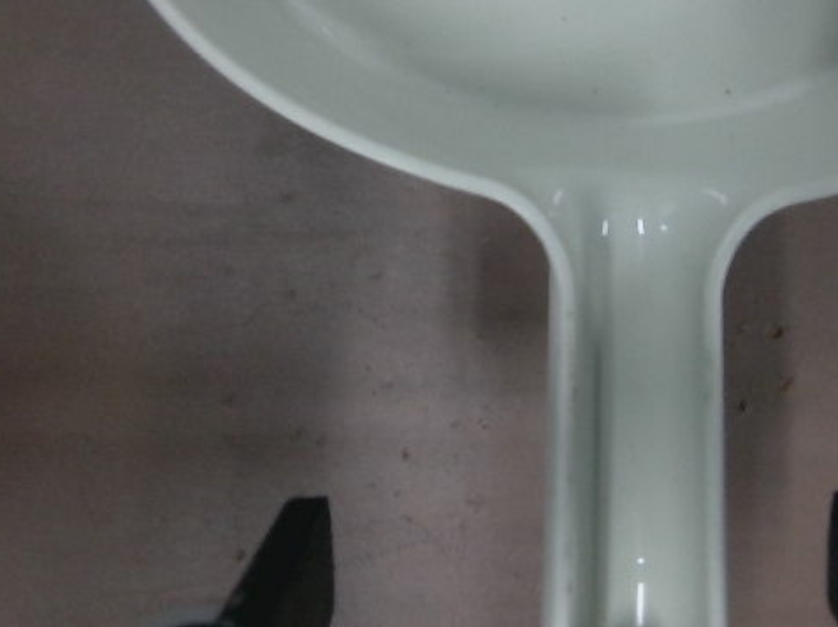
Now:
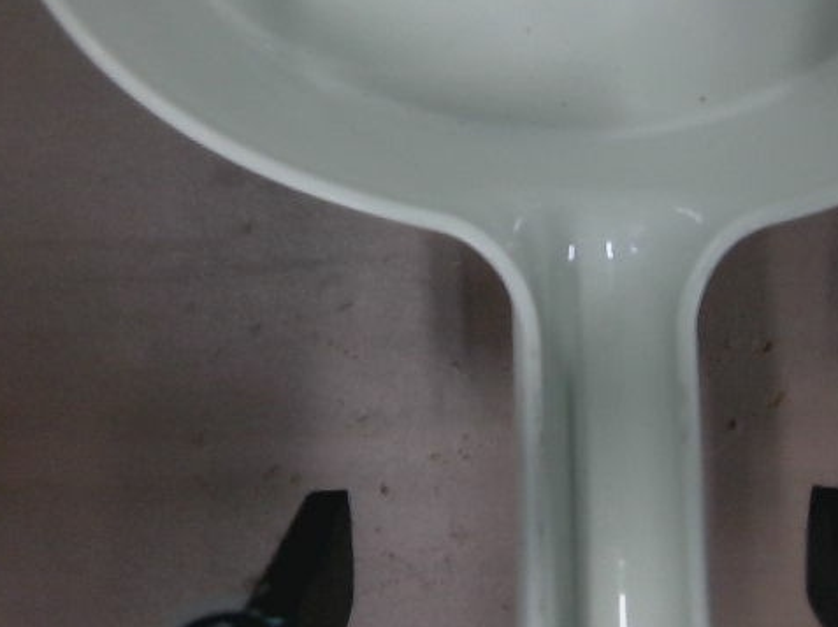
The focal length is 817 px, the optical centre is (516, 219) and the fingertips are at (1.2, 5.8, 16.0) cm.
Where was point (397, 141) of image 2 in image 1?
[438, 117]
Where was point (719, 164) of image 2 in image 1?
[744, 150]
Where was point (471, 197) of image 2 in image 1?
[512, 169]
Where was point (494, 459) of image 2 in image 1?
[511, 429]
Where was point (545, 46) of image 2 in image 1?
[579, 35]
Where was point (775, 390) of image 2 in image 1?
[785, 375]
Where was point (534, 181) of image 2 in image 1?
[570, 159]
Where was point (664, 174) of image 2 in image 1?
[692, 158]
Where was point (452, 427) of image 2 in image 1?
[473, 397]
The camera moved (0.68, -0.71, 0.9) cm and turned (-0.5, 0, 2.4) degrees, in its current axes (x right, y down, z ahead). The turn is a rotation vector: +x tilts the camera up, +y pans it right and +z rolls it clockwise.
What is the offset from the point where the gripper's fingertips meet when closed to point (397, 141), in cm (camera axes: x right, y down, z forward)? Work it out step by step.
Same point in image 1: (438, 117)
Lens distortion: small
With the camera's turn undone = (438, 117) rotated by (0.5, 0, -2.4) degrees = (434, 113)
Disparity in x = 434 − 397 = 37 px
Pixels from centre = 434 − 516 = -82 px
Depth = (focal length × move right − pixels from centre × move ahead) / disparity = (817 × 0.68 − (-82) × 0.9) / 37 = (555.56 − (-73.8)) / 37 = 629.36 / 37 = 17.0 cm
Right of the camera = (x − centre x) × depth / focal length = (397 − 516) × 17.0 / 817 = -2.5 cm
Down from the camera = (y − centre y) × depth / focal length = (141 − 219) × 17.0 / 817 = -1.6 cm
Offset = (right, down, depth) − fingertips = (-2.5, -1.6, 17.0) − (1.2, 5.8, 16.0) = (-3.7, -7.4, 1.0) cm
Is that point where the fingertips would close? no
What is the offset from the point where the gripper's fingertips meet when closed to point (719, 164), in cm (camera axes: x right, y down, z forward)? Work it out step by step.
Same point in image 1: (744, 150)
Lens distortion: small
With the camera's turn undone = (744, 150) rotated by (0.5, 0, -2.4) degrees = (741, 133)
Disparity in y = 133 − 164 = -31 px
Pixels from centre = 133 − 219 = -86 px
Depth = (focal length × move down − pixels from centre × move ahead) / disparity = (817 × (-0.71) − (-86) × 0.9) / (-31) = (-580.07 − (-77.4)) / (-31) = -502.67 / (-31) = 16.2 cm
Right of the camera = (x − centre x) × depth / focal length = (719 − 516) × 16.2 / 817 = 4.0 cm
Down from the camera = (y − centre y) × depth / focal length = (164 − 219) × 16.2 / 817 = -1.1 cm
Offset = (right, down, depth) − fingertips = (4.0, -1.1, 16.2) − (1.2, 5.8, 16.0) = (2.8, -6.9, 0.2) cm
Is that point where the fingertips would close? no
